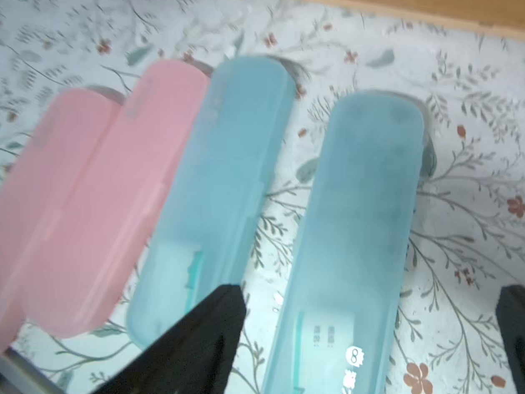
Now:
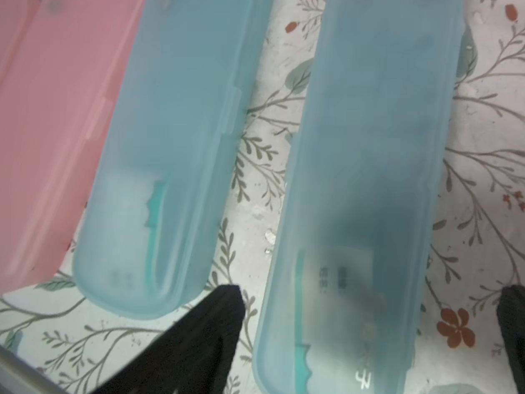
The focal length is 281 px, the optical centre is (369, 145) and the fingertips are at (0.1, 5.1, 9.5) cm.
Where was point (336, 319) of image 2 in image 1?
[325, 369]
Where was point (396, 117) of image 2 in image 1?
[376, 206]
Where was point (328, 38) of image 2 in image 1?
[330, 146]
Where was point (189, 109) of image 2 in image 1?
[225, 197]
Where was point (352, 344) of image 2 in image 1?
[336, 389]
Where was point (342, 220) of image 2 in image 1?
[333, 287]
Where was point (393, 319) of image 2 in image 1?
[368, 368]
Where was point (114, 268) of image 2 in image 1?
[158, 320]
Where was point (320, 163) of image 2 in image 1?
[318, 242]
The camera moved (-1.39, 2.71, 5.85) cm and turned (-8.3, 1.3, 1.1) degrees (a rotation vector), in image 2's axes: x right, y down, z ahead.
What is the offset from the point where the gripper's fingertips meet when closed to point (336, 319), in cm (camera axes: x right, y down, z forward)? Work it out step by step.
Match in image 1: (325, 369)
Lens distortion: small
Corrected for the turn = (325, 369) rotated by (8.3, -1.3, -1.1) degrees = (326, 310)
Disparity in x = 326 - 336 = -10 px
Pixels from centre = 326 - 369 = -43 px
Depth = (focal length * move right - pixels from centre * move ahead) / disparity = (281 * (-1.39) - (-43) * 5.85) / (-10) = (-390.59 - (-251.55)) / (-10) = -139.04 / (-10) = 13.9 cm
Right of the camera ≈ -1.7 cm
Down from the camera ≈ 8.1 cm
From the fingertips = (right, down, depth) - fingertips = (-1.7, 8.1, 13.9) - (0.1, 5.1, 9.5) = (-1.8, 3.0, 4.4) cm
Between the fingers? no
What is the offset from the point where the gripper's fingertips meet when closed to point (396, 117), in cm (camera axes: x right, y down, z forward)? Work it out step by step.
Match in image 1: (376, 206)
Lens distortion: small, but non-square pixels can throw off triangulation
Depth by eye ≈ 15.5 cm
Right of the camera = (x - centre x) * depth / focal length = (396 - 369) * 15.5 / 281 = 1.5 cm
Down from the camera = (y - centre y) * depth / focal length = (117 - 145) * 15.5 / 281 = -1.5 cm
From the fingertips = (right, down, depth) - fingertips = (1.5, -1.5, 15.5) - (0.1, 5.1, 9.5) = (1.4, -6.6, 6.0) cm
Between the fingers? no
